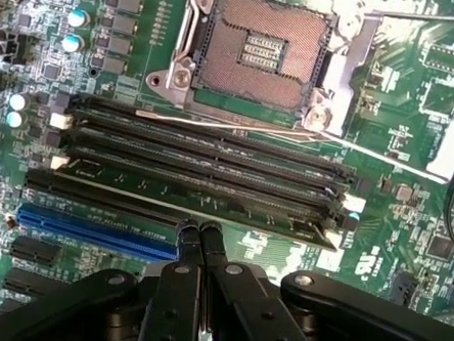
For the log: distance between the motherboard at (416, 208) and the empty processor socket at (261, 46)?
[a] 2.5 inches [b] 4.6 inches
b
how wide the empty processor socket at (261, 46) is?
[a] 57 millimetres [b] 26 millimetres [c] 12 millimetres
a
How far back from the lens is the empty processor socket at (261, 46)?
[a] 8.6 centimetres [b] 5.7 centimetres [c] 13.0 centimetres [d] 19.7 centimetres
d
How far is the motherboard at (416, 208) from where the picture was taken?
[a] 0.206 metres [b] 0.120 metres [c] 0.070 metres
a
